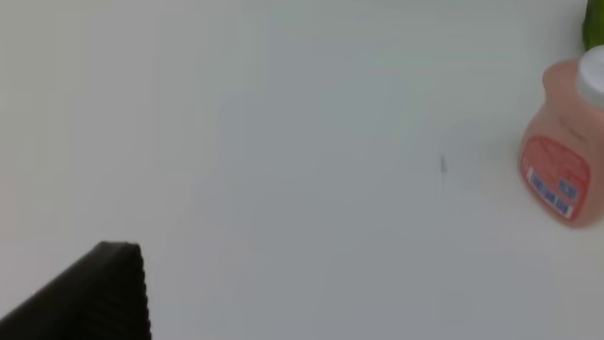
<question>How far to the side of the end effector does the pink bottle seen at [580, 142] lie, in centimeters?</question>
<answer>Right by 9.6 cm</answer>
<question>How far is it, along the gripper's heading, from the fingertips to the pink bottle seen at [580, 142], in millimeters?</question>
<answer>201 mm</answer>
